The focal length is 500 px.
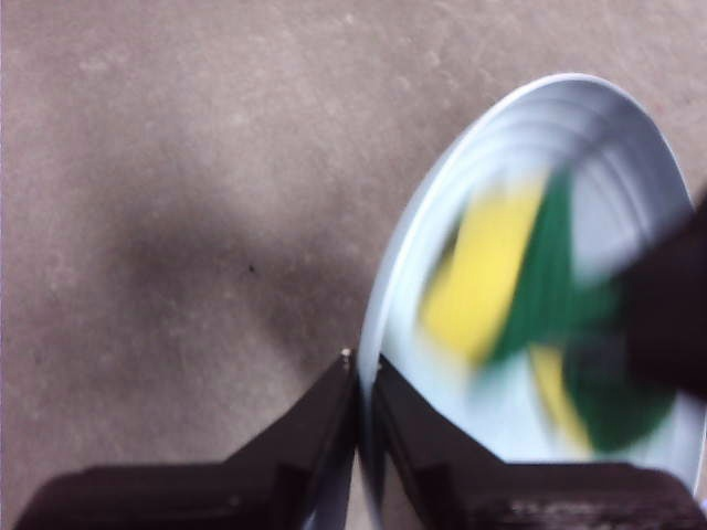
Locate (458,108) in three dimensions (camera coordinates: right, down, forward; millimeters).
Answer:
(76, -124, 396)

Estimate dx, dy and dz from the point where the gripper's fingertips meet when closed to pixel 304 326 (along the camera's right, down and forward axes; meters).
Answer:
(-0.034, 0.009, 0.165)

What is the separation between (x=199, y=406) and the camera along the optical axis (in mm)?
269

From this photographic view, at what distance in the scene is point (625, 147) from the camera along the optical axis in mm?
193

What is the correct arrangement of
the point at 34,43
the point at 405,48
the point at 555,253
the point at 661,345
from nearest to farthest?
1. the point at 661,345
2. the point at 555,253
3. the point at 34,43
4. the point at 405,48

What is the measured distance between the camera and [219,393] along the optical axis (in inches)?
10.77

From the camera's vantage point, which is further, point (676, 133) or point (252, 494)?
point (676, 133)

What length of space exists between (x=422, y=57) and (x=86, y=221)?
276 mm

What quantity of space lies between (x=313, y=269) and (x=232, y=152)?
0.096 m

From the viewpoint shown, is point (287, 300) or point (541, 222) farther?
point (287, 300)

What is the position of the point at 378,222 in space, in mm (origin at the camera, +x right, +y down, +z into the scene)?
(11, -29, 336)

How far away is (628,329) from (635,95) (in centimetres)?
36.6

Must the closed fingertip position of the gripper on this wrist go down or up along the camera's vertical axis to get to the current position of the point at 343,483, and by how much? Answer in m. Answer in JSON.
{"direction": "down", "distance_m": 0.018}

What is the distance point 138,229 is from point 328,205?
0.381 feet

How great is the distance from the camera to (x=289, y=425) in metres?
0.091

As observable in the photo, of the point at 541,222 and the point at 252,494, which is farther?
the point at 541,222

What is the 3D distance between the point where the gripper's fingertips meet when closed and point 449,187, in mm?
61

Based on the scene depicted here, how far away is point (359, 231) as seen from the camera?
33.0 cm

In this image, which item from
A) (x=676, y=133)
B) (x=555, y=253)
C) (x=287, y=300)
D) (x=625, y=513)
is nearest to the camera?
(x=625, y=513)

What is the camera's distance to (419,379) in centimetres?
15.1

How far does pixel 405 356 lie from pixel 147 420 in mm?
177

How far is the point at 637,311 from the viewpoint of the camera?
0.168 meters

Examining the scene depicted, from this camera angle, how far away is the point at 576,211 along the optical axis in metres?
0.189

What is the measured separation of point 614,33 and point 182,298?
0.457 metres

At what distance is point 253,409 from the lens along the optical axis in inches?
10.82

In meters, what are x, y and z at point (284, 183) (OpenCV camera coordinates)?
(-0.051, -0.054, 0.330)

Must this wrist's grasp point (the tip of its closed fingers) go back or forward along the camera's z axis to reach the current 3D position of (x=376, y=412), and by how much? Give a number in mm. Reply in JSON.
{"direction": "back", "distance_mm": 26}
